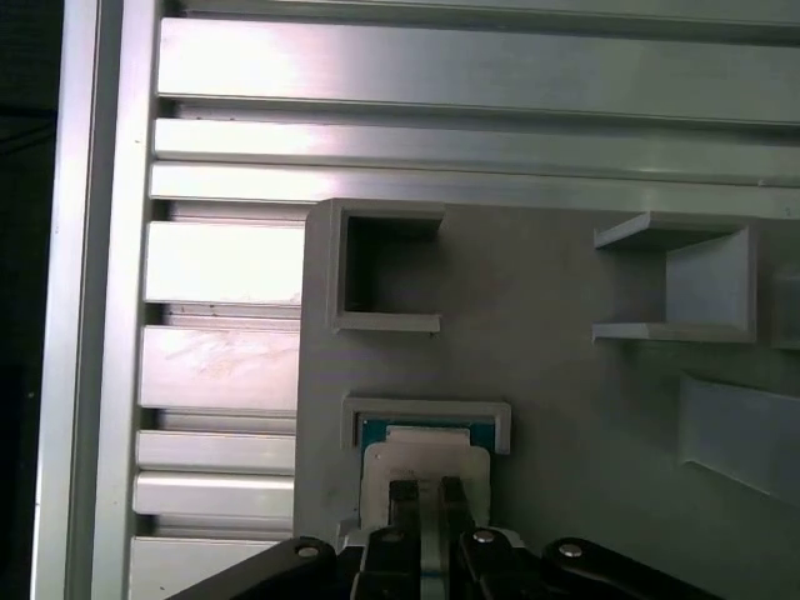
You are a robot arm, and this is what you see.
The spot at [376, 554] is 88 mm above the table.
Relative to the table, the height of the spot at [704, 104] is 0 mm.
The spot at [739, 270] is 45 mm above the table.
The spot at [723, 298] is 39 mm above the table.
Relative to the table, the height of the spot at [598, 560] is 89 mm.
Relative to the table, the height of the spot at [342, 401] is 16 mm.
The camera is 190 mm above the table.
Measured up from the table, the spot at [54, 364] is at 0 mm.
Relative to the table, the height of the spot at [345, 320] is 46 mm.
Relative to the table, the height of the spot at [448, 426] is 20 mm.
